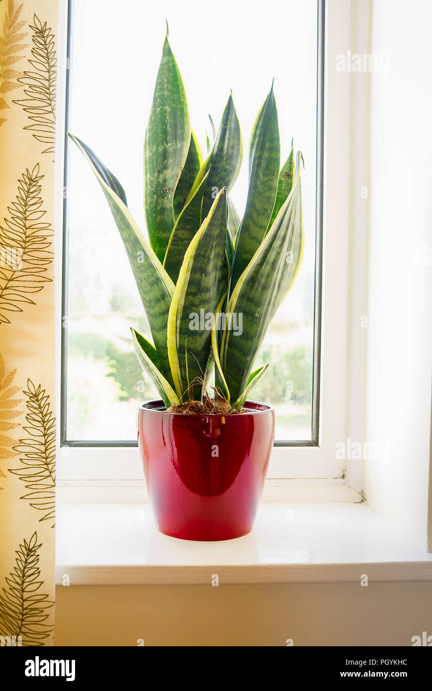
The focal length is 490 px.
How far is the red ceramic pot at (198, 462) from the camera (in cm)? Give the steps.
Endpoints: (206, 415), (206, 541)
True size: about 16.7 cm
Size in the image = 541 - 415 = 126 px
Distance = focal length * true size / size in the image = 490 * 16.7 / 126 = 64.9 cm
